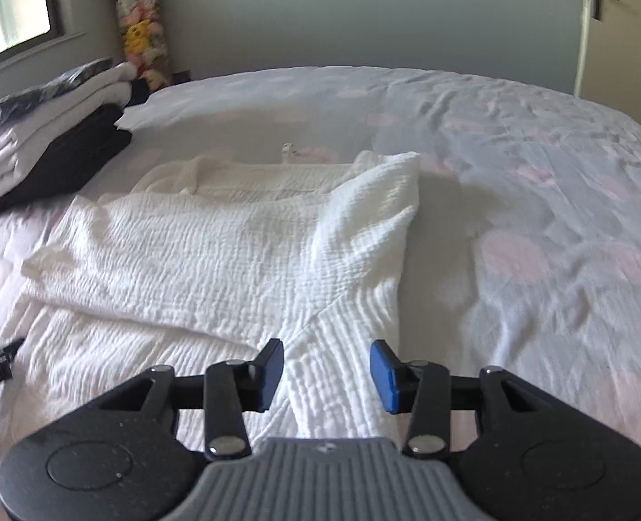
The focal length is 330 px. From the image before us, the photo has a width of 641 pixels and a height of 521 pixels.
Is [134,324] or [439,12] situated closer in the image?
[134,324]

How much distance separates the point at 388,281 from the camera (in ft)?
0.837

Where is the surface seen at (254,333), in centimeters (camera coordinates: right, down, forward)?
(-4.5, 5.0, 22.6)

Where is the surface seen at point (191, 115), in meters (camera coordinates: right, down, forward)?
(-0.284, -0.320, 0.666)

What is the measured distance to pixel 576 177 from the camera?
383 millimetres

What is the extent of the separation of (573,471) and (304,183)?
38.6 centimetres

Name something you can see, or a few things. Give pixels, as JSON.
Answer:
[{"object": "door", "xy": [624, 20]}]

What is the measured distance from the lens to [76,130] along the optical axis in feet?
1.490

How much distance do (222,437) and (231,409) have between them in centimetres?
1.1

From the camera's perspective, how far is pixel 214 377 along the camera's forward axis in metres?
0.086

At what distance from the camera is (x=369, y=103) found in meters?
0.622

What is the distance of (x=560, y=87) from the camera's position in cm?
128.6

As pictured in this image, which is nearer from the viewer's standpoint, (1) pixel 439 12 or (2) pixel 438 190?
(2) pixel 438 190

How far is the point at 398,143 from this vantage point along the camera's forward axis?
46.8cm

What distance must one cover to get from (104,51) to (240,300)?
6.886ft

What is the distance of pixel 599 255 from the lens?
272 mm

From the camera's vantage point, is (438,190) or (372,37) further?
(372,37)

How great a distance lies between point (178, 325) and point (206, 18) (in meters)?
2.019
